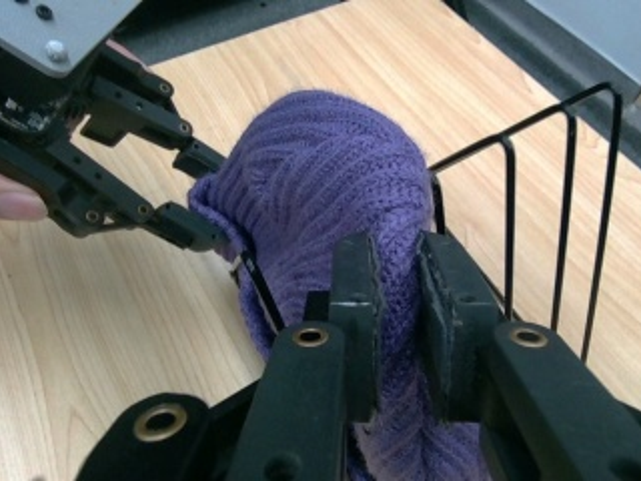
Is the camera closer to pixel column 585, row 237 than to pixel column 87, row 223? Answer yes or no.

No

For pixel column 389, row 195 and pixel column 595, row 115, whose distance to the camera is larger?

Pixel column 595, row 115

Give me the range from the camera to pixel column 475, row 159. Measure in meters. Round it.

Approx. 0.37 meters

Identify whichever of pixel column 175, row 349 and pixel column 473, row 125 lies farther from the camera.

Pixel column 473, row 125

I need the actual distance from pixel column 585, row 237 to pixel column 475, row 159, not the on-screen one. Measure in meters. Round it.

Approx. 0.11 meters

